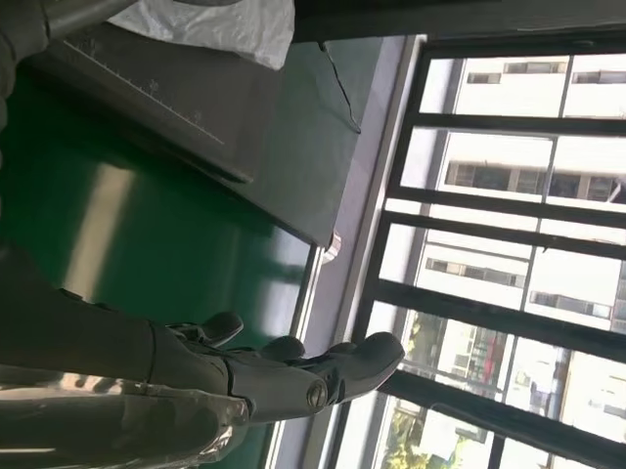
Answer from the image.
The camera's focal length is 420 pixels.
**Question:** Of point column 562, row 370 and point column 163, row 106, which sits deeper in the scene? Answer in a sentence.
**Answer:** Point column 562, row 370 is deeper.

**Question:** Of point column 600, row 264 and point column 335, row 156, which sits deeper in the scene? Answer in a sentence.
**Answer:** Point column 600, row 264 is deeper.

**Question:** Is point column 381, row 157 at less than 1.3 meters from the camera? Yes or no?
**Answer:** No.

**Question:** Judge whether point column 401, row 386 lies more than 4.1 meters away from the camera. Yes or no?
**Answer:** No.

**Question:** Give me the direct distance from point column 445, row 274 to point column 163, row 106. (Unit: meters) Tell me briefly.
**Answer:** Roughly 2.66 meters.

